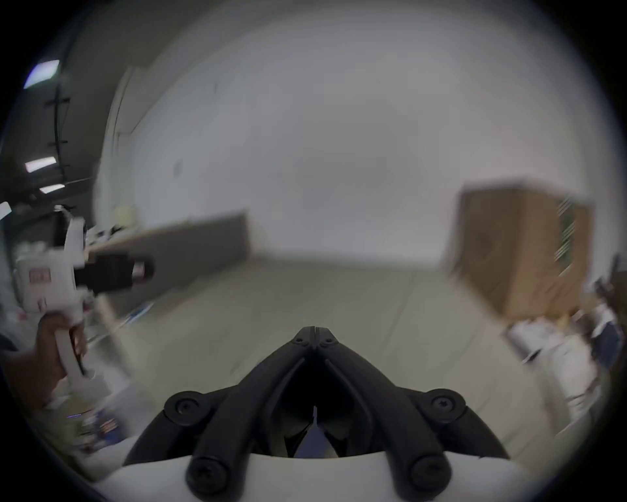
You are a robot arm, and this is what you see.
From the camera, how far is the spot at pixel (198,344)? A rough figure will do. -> Roughly 45 cm
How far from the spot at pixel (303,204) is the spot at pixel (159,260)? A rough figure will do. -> Roughly 96 cm
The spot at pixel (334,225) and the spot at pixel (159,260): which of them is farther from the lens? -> The spot at pixel (334,225)
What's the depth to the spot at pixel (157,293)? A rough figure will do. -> Roughly 74 cm
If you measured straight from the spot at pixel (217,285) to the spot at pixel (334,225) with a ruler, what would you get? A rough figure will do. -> Roughly 80 cm
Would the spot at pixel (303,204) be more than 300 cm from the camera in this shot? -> No
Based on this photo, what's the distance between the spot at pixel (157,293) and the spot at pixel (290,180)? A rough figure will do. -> Roughly 110 cm
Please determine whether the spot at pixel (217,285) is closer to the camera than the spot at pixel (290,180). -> Yes
